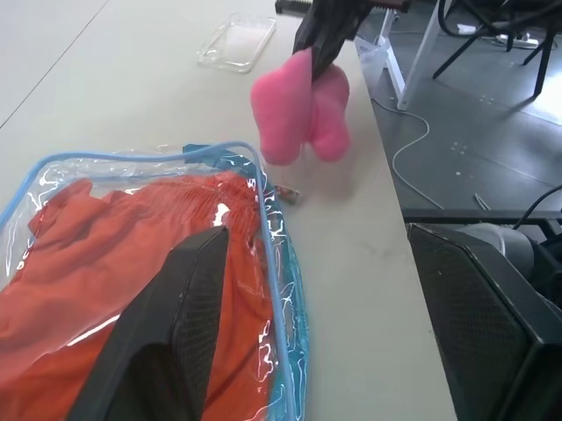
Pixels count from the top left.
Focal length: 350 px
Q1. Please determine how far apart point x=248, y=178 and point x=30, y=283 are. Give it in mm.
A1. 162 millimeters.

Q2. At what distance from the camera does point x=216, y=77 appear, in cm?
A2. 41.3 centimeters.

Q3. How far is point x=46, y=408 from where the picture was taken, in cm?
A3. 17.1 centimeters.

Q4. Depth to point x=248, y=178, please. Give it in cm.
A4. 28.3 centimeters.

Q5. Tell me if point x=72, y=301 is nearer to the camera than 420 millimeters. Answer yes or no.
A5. Yes.

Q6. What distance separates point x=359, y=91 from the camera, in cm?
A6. 39.3 centimeters.

